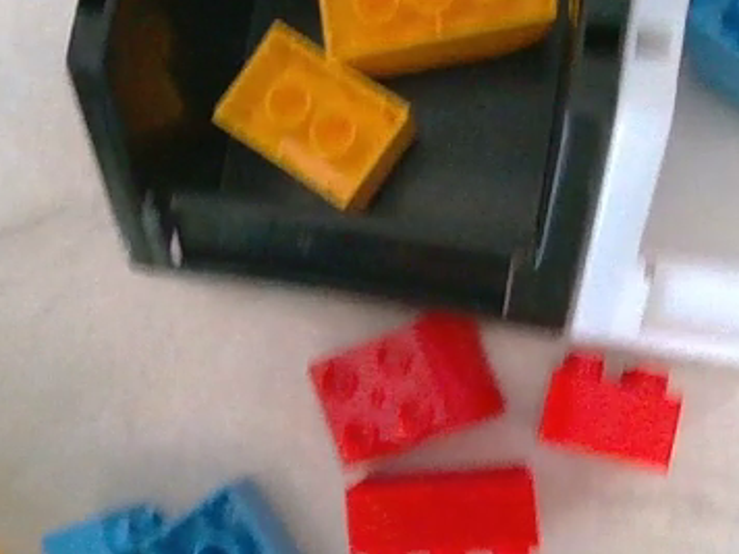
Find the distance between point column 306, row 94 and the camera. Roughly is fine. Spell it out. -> twenty-three centimetres
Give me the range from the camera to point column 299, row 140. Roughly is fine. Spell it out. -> twenty-three centimetres
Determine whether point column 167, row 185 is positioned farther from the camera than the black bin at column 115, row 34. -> yes
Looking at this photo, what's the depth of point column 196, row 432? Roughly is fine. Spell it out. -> twenty-five centimetres
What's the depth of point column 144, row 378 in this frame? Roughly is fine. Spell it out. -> twenty-five centimetres
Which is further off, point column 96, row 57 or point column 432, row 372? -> point column 432, row 372
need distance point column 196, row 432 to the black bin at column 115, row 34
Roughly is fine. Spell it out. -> twelve centimetres
